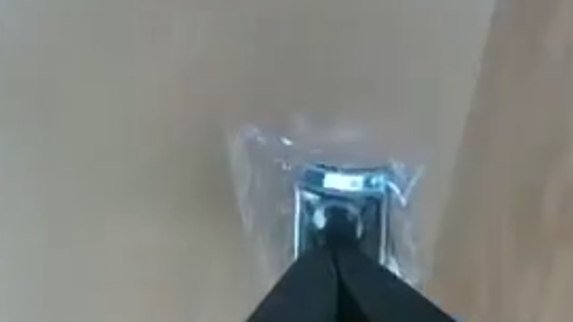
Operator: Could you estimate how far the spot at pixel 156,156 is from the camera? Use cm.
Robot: The depth is 11.2 centimeters.
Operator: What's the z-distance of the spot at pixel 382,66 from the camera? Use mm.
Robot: I'd say 114 millimeters.
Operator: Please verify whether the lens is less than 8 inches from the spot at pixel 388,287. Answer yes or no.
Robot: yes
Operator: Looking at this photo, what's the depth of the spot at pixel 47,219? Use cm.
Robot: Somewhere near 11.3 centimeters.
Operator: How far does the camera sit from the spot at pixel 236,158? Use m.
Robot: It's roughly 0.115 meters from the lens.
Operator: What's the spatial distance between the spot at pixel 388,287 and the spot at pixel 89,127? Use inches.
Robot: It comes to 2.1 inches.
